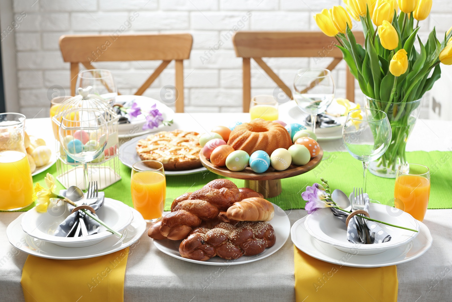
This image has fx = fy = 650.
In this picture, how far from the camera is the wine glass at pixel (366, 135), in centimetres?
approx. 137.6 centimetres
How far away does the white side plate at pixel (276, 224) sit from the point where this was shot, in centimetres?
approx. 137.6 centimetres
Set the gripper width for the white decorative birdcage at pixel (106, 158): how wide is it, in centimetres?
approx. 15.7 centimetres
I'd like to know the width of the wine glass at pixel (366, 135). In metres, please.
approx. 0.101 metres
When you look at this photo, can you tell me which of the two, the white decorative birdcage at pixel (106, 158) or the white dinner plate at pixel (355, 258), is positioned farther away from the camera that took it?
the white decorative birdcage
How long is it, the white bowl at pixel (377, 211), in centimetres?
approx. 22.6 centimetres
